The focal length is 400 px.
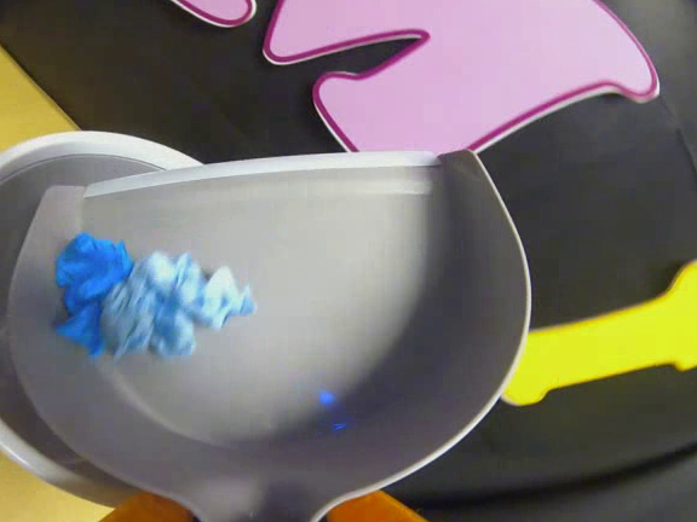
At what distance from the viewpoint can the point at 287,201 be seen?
165 mm

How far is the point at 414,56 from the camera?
26.1cm

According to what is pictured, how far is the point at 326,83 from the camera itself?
0.976 feet

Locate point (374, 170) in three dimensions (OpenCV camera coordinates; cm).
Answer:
(1.3, -4.6, 17.0)

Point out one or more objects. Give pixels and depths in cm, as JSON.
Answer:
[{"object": "dustpan", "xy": [346, 337], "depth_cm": 15.9}]

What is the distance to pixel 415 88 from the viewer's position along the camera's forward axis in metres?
0.279

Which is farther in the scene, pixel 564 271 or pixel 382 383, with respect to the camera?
pixel 564 271

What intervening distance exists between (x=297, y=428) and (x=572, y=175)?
292 mm

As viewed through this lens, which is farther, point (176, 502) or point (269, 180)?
point (269, 180)

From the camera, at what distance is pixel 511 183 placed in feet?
0.981

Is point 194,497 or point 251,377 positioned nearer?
point 194,497

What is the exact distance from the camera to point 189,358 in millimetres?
146

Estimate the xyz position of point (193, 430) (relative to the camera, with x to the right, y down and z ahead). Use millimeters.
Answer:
(-60, 78, 134)

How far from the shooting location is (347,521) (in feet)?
0.282

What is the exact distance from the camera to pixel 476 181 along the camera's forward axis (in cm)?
16.7

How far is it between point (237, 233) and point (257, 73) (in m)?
0.230

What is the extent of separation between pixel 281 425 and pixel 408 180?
132 millimetres

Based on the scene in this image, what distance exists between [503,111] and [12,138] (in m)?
0.595
